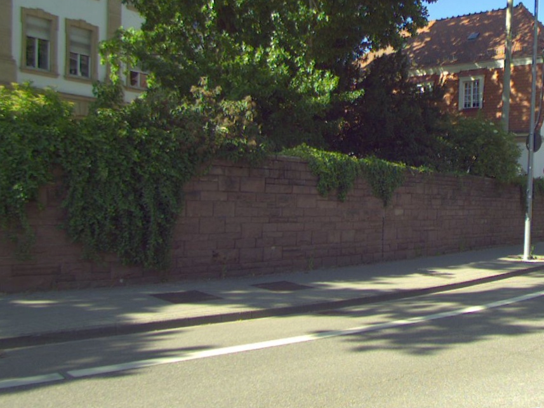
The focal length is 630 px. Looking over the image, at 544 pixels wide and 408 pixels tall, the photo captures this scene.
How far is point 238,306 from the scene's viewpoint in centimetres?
936

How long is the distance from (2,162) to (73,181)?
3.34 feet

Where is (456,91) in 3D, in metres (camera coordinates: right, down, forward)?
(8.81, -5.18, 29.29)

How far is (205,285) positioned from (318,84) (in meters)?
6.60

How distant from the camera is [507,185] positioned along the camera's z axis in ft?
71.5

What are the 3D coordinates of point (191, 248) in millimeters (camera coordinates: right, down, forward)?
(-1463, 794, 11913)

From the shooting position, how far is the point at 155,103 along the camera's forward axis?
11.9 metres

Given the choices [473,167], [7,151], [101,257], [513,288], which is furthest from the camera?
[473,167]

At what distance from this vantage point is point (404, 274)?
1323 centimetres

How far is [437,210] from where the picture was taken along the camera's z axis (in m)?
17.9

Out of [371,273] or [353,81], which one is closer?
[371,273]

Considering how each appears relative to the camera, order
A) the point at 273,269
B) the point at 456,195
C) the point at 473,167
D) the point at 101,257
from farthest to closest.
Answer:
the point at 473,167 > the point at 456,195 > the point at 273,269 > the point at 101,257

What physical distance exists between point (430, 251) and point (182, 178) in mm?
8940

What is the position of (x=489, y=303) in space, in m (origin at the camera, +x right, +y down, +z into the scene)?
(3.64, 1.61, 10.20)

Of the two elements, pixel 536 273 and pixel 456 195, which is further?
pixel 456 195

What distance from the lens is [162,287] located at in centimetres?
1074

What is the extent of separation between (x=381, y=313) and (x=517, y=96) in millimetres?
20989

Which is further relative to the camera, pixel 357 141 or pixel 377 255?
pixel 357 141

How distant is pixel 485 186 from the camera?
20273mm

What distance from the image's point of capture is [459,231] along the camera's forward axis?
62.5 ft

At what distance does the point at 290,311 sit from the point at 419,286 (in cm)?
331

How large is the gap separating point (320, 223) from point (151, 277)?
424 centimetres

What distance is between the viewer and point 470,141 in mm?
21075
